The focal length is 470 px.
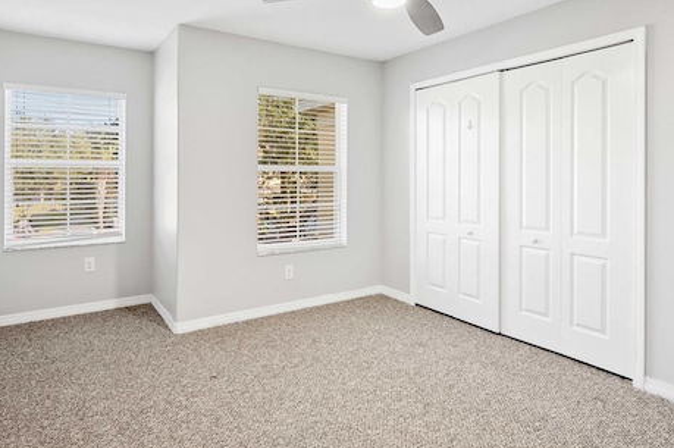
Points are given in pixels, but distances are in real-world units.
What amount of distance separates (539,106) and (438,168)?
1077 mm

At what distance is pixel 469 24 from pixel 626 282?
2181 mm

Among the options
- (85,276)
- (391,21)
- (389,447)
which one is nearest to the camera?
(389,447)

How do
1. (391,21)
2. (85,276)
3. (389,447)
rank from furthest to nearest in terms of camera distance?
(85,276) > (391,21) > (389,447)

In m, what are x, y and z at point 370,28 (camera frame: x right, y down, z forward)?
(0.27, -1.60, 3.77)

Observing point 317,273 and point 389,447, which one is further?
point 317,273

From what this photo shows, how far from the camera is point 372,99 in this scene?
4.83 m

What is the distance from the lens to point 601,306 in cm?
318

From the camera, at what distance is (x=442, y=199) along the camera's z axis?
14.1 feet

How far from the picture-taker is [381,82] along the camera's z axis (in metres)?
4.88

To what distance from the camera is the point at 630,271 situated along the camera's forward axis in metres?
2.99

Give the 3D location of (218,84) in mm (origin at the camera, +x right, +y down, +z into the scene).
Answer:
(-1005, -1179, 3895)

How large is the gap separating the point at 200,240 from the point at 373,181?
1908 mm

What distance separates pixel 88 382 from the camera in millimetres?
2940

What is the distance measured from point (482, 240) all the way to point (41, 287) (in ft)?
12.5

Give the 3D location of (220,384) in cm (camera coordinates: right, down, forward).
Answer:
(-71, 97, 295)

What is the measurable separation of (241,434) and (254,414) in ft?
0.63

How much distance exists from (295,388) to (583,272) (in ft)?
6.73

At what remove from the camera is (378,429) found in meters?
2.45

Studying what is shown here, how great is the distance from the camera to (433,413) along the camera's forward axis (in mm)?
2620

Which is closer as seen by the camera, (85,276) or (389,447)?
(389,447)

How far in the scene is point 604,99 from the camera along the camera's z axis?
120 inches

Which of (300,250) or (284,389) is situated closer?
(284,389)
